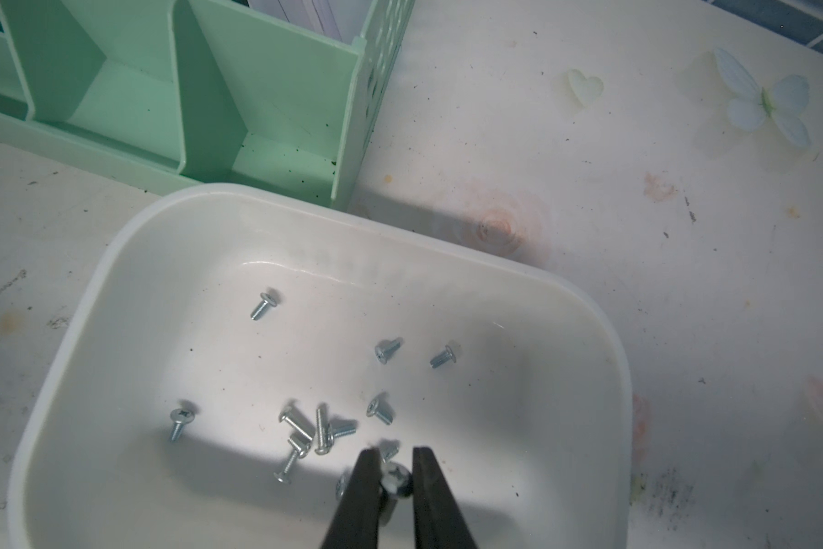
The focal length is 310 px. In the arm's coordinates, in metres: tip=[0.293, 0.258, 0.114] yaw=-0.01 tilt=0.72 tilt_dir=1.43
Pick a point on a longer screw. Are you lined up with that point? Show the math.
Longer screw: at (266, 302)
Where the gripper would land if it went straight down: (388, 459)
Offset right in the picture ≈ -0.069 m
Offset up in the picture ≈ 0.062 m
Picture right, in the arm's axes = (cos(yaw), sin(yaw)) = (cos(-0.01), sin(-0.01)) = (1.000, -0.010)
Picture up, in the arm's axes = (-sin(yaw), cos(yaw)) = (0.010, 1.000)
Move = offset right × picture right + offset up × picture up = -0.069 × (1.000, -0.010) + 0.062 × (0.010, 1.000) = (-0.068, 0.063) m
Goal = tip + move = (0.293, 0.258) + (-0.068, 0.063) = (0.225, 0.321) m
Distance to move = √((-0.068)² + 0.063²) = 0.093 m
Lined up (within 0.02 m)? 0.093 ≥ 0.02, so no
